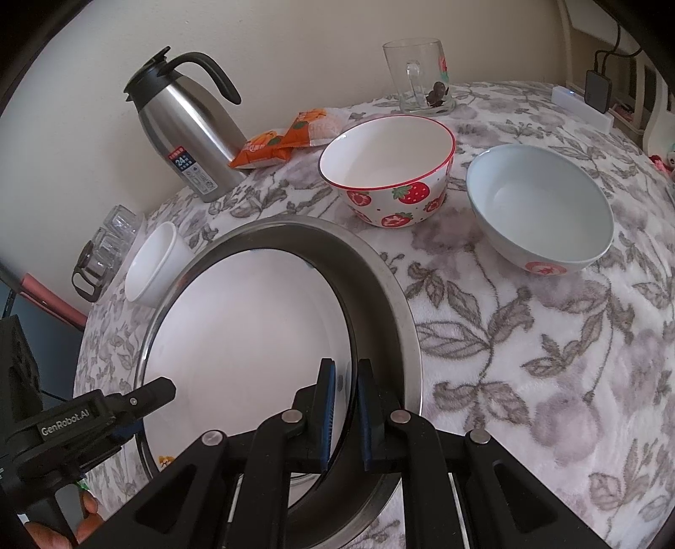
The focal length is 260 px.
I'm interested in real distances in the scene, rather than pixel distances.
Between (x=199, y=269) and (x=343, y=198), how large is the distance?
0.435 ft

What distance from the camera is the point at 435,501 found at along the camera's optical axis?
4.3cm

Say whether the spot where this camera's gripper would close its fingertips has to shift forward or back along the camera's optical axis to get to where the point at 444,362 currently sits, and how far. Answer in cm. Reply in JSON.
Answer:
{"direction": "forward", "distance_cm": 2.4}

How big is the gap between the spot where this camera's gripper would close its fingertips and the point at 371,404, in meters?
0.047

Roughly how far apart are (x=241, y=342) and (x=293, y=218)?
0.094 meters

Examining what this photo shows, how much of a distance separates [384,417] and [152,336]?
0.703 ft

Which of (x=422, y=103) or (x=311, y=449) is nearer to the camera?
(x=311, y=449)

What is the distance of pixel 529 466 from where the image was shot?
3.95 inches

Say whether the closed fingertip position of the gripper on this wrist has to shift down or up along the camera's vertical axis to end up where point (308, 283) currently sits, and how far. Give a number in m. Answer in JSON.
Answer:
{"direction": "up", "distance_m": 0.045}

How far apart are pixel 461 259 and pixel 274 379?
0.512 feet

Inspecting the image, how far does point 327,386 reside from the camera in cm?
9.5

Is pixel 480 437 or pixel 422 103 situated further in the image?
pixel 422 103

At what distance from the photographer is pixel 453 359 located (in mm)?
152

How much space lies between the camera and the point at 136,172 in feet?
1.416

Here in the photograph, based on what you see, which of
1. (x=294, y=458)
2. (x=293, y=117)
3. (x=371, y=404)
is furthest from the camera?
(x=293, y=117)

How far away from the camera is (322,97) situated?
377 millimetres

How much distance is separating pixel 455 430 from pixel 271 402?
0.375 feet

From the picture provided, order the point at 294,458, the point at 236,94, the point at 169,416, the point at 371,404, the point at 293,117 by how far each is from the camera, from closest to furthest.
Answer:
the point at 294,458 → the point at 371,404 → the point at 169,416 → the point at 236,94 → the point at 293,117

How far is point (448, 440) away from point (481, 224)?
0.125m

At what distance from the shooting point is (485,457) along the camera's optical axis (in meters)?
0.055

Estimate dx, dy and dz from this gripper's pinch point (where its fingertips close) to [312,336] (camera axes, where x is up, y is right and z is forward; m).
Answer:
(0.015, -0.018, 0.016)

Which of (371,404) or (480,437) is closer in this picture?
(480,437)

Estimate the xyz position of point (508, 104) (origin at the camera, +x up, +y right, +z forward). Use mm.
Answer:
(293, 251, 247)

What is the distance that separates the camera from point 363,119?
12.96 inches

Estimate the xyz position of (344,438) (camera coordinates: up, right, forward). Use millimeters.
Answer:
(-61, 1, 102)

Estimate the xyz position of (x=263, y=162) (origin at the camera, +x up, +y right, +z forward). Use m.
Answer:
(0.199, -0.116, 0.334)

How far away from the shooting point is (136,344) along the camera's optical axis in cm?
28.9
